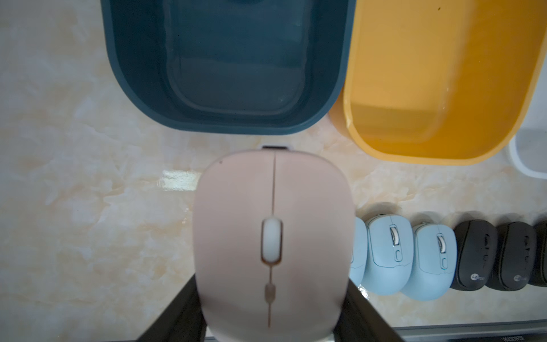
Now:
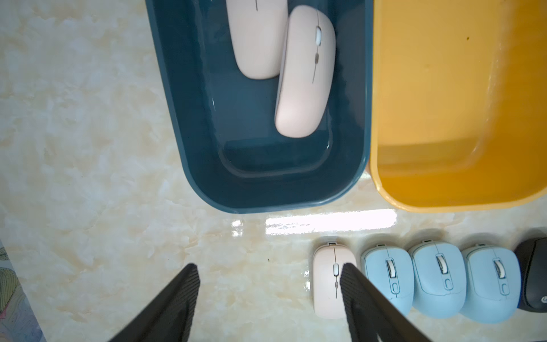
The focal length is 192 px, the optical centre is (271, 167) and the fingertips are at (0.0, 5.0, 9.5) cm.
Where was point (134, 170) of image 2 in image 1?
[41, 75]
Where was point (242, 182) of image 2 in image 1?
[194, 112]
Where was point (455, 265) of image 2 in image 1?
[405, 237]
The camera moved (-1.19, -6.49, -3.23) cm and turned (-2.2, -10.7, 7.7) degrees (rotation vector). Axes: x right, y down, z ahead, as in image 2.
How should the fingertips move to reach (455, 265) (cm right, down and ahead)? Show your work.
Same point in image 1: (405, 237)
Lens distortion: small
Without the rotation = (405, 237) rotated by (2.2, 10.7, -7.7) degrees = (475, 216)
Shift in y = 216 - 265 = -49 px
Pixels from centre = 216 - 167 = 49 px
Depth = (focal length * move down - pixels from centre * move ahead) / shift = (192 * (-6.49) - 49 * (-3.23)) / (-49) = (-1246.08 - (-158.27)) / (-49) = -1087.81 / (-49) = 22.2 cm
Right of the camera ≈ 21.3 cm
Down from the camera ≈ 10.7 cm
Offset = (right, down, depth) - fingertips = (21.3, 10.7, 22.2) - (0.0, 5.0, 9.5) = (21.3, 5.7, 12.7) cm
Between the fingers? no
